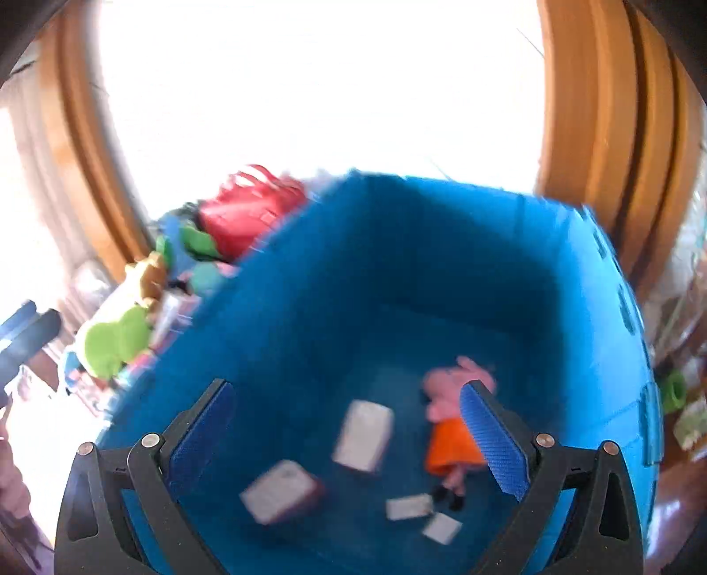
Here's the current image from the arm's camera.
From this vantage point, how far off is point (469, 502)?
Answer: 27.6 centimetres
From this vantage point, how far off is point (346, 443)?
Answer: 28.2 centimetres
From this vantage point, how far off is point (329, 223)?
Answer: 36.6 centimetres
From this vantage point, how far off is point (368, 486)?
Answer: 32.3 centimetres
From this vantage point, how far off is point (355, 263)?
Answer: 43.7 centimetres
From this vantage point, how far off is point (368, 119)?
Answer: 53.7 centimetres
